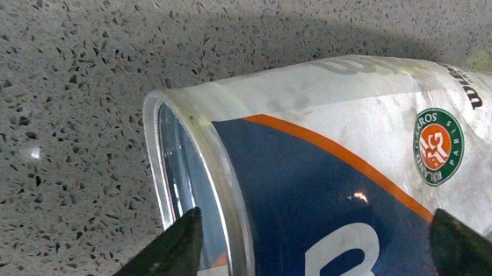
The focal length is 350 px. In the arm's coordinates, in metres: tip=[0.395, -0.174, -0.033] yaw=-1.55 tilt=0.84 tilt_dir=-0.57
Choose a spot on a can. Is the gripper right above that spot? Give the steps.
Can: pixel (317, 166)
Where the gripper would land: (311, 223)
Offset right in the image: about -0.006 m
Offset up in the image: about 0.015 m
Image right, in the arm's axes = (cos(yaw), sin(yaw)) = (cos(-1.55), sin(-1.55)) = (0.021, -1.000)
Image up, in the arm's axes = (-sin(yaw), cos(yaw)) = (1.000, 0.021)
Move = offset right * image right + offset up * image up = -0.006 * (0.021, -1.000) + 0.015 * (1.000, 0.021) = (0.015, 0.006) m
New position = tip + move = (0.395, -0.174) + (0.015, 0.006) = (0.410, -0.168) m
Length of the move = sqrt(0.015^2 + 0.006^2) = 0.016 m
Lined up (within 0.02 m)? 0.016 < 0.02, so yes
